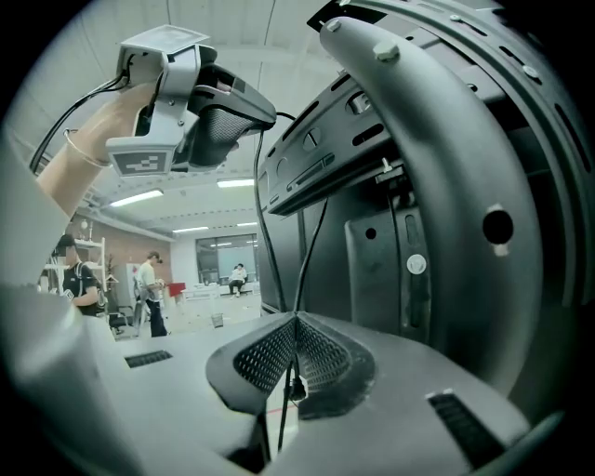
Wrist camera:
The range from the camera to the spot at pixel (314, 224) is 0.26 m.
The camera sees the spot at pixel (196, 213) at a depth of 3.50 m.
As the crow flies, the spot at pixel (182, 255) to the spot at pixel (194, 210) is 2.01 m.
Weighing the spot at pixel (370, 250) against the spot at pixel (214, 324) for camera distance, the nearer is the spot at pixel (370, 250).
